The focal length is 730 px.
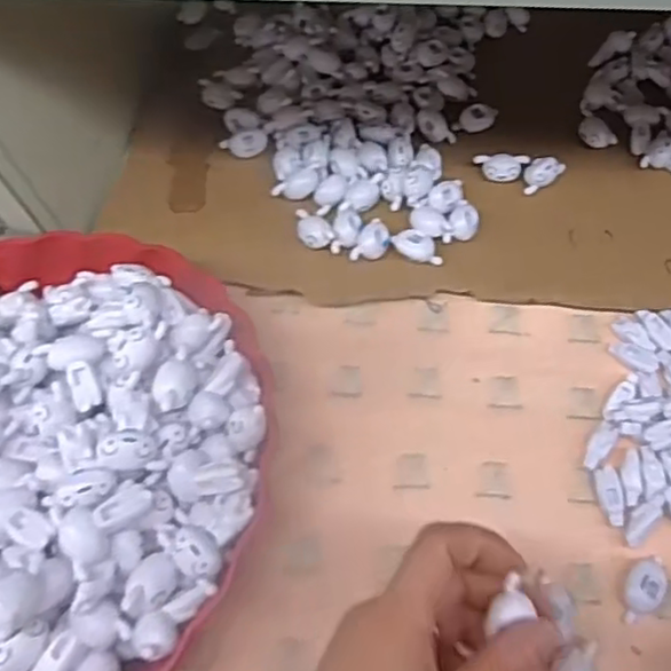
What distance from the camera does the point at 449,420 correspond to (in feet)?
1.353

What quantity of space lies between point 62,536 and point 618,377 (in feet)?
0.905

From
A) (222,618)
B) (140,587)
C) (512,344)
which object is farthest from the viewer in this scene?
(512,344)

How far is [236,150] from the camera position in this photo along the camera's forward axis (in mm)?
486

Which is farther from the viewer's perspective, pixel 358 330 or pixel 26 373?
pixel 358 330

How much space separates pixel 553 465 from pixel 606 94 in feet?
0.825

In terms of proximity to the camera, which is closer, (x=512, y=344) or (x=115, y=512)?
(x=115, y=512)

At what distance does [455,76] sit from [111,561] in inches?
13.86

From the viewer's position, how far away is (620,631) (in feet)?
1.172

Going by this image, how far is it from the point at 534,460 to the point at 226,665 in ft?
0.563

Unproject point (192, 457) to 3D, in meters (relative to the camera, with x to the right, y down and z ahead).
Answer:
(-0.061, 0.052, 0.376)

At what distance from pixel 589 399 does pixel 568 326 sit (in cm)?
4.3

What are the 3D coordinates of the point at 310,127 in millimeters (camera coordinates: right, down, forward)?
(-14, -139, 480)

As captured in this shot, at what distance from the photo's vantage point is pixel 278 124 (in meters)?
0.484

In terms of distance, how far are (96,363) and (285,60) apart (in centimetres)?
24.4

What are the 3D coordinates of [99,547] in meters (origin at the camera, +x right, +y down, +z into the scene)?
(-0.091, 0.081, 0.344)

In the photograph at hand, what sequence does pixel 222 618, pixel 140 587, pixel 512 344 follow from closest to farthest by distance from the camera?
pixel 140 587, pixel 222 618, pixel 512 344

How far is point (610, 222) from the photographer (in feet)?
1.405

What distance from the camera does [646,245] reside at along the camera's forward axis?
1.375 ft

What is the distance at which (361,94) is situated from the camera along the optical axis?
1.604 feet

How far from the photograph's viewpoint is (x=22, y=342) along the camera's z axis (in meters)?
0.395

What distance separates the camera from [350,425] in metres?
0.418

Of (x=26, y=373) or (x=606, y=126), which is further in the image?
(x=606, y=126)
